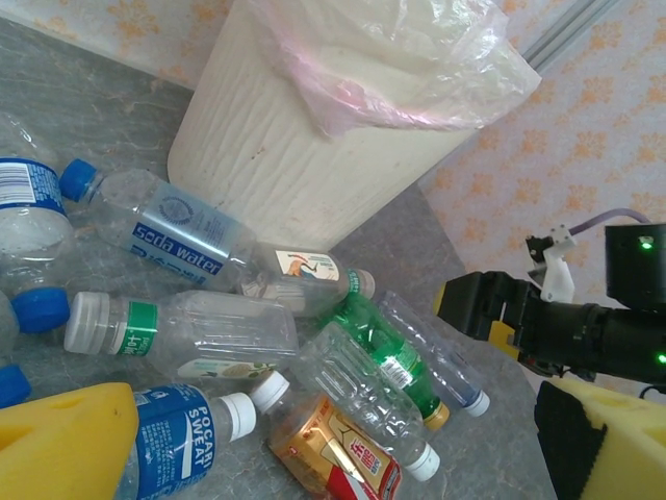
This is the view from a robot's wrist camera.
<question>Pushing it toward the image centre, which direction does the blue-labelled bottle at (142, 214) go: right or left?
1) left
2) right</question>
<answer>2</answer>
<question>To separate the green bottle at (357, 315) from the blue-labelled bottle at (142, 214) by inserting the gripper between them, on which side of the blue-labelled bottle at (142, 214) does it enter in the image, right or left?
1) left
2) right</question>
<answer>2</answer>
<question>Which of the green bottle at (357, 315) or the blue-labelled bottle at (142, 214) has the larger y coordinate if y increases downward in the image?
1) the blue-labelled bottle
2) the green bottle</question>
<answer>2</answer>
